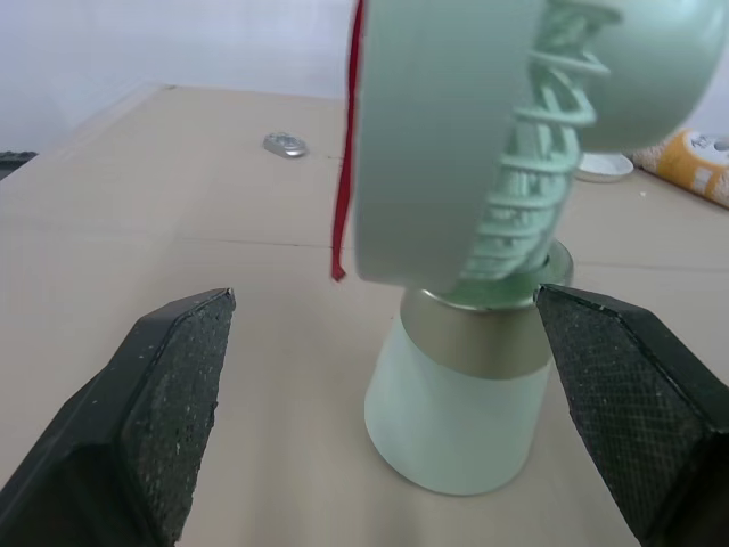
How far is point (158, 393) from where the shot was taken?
0.06 meters

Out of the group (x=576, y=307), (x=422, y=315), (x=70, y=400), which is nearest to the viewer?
(x=70, y=400)

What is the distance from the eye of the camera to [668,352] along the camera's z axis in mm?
66

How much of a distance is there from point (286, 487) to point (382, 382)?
57 millimetres

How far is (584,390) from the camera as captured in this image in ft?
0.27

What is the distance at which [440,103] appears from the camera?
0.07m

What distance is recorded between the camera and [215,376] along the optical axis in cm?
8.9

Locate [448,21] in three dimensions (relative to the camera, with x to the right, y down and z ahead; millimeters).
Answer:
(12, -38, 67)

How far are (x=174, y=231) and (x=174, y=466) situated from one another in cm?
29.1

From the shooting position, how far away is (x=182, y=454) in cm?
7.0

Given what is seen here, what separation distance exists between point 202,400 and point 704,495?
7.8cm

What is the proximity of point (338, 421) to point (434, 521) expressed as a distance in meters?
0.06

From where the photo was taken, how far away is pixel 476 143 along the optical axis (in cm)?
7.4

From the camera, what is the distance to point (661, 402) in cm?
6.3

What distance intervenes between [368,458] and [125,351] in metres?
0.15

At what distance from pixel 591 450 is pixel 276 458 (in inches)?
5.51

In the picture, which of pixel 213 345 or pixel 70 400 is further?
pixel 213 345

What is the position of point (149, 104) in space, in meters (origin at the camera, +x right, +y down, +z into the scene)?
(-0.277, -0.214, 0.569)

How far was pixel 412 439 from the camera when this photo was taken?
0.587ft

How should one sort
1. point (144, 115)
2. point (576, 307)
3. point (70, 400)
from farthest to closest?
point (144, 115) → point (576, 307) → point (70, 400)

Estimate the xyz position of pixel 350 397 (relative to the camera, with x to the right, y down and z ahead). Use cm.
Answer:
(-0.7, 6.1, 21.7)

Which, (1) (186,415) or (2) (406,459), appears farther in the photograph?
(2) (406,459)
